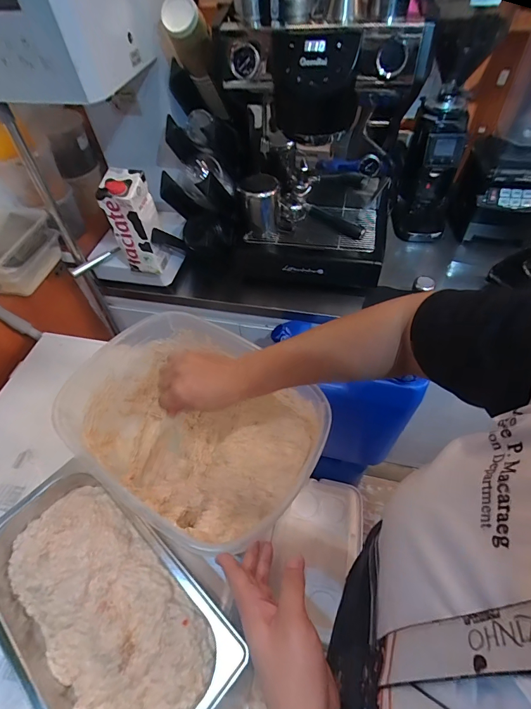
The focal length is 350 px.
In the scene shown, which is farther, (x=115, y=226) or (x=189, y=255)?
(x=189, y=255)

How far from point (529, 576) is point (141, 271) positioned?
31.91 inches

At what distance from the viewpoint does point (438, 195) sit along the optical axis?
92.3 centimetres

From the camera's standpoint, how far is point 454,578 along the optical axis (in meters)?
0.197

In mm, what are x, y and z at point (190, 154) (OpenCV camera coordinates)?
(-161, -428, 756)

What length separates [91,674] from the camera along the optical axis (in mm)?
368

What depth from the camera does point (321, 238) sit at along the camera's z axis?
79.1 centimetres

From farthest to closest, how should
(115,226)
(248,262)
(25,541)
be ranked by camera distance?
(248,262)
(115,226)
(25,541)

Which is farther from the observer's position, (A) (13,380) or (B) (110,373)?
(A) (13,380)

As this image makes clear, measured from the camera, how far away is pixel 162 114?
0.739 metres

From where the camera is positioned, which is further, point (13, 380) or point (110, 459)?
point (13, 380)

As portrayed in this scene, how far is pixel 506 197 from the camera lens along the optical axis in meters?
0.791

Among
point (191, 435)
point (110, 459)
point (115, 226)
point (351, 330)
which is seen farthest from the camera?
point (115, 226)

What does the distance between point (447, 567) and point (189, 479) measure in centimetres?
39.1

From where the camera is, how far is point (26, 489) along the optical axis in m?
0.545

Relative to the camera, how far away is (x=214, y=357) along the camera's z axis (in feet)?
1.502

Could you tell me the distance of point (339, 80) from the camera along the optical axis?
0.538 meters

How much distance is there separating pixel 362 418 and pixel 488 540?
0.669 metres

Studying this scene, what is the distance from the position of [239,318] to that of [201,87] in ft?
1.635

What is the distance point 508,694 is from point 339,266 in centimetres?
69.7

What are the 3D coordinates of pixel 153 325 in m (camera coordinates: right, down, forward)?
(-0.182, -0.048, 0.574)

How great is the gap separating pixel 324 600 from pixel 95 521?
0.696 metres

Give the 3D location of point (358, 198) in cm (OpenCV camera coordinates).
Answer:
(23.9, -39.8, 90.4)
